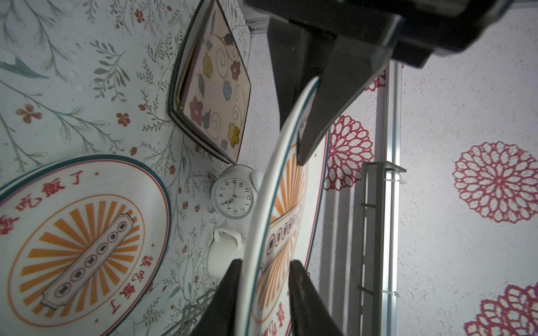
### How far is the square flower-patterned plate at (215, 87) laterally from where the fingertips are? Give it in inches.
left by 3.8 in

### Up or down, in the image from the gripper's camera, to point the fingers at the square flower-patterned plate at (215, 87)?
up

